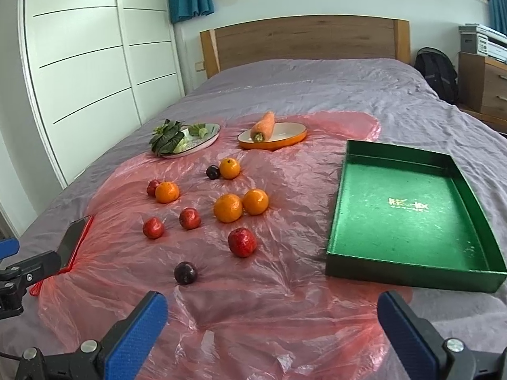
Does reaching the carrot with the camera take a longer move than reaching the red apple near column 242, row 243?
yes
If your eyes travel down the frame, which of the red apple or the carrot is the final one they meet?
the red apple
